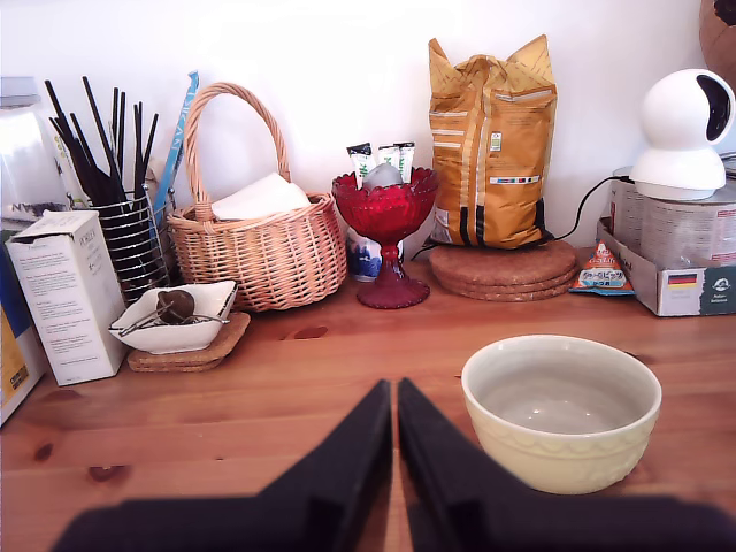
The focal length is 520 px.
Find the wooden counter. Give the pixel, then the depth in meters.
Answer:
[286,391], 0.454 meters

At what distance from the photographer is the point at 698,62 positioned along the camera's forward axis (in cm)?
61.4

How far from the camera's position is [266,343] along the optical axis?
54.3 centimetres

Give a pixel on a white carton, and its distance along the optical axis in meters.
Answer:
(69, 293), 0.462 meters

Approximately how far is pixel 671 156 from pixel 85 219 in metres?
0.541

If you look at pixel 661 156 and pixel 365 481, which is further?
pixel 661 156

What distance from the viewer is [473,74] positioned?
1.806ft

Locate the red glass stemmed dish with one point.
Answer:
[385, 230]

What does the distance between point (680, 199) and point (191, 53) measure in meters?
0.564

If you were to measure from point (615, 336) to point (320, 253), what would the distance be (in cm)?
31.4

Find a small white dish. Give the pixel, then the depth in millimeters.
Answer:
(178, 338), 485 millimeters

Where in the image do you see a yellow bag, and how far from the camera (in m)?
(492,144), 0.566 m

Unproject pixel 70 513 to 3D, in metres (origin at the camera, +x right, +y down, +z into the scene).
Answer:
(-0.199, 0.159, 0.345)

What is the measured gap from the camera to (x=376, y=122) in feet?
2.158

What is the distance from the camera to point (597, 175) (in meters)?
0.669

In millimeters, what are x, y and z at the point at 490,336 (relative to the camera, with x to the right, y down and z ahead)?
(115, 61, 506)

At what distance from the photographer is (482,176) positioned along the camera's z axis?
1.915 feet

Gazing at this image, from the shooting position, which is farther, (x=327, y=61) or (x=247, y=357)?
(x=327, y=61)

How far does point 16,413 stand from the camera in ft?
1.537

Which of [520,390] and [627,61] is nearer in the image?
[520,390]

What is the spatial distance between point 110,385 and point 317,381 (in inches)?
7.96

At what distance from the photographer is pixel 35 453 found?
41.1 centimetres

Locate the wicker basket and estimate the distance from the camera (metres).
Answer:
(259,237), 0.552 metres
